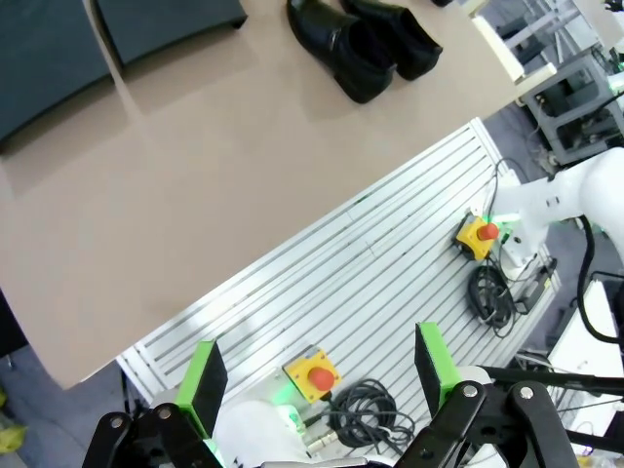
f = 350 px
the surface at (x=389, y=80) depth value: 54.8 cm
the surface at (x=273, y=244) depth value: 52.1 cm
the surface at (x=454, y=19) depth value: 76.0 cm
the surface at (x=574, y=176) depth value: 62.2 cm
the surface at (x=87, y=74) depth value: 38.6 cm
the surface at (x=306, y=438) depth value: 56.6 cm
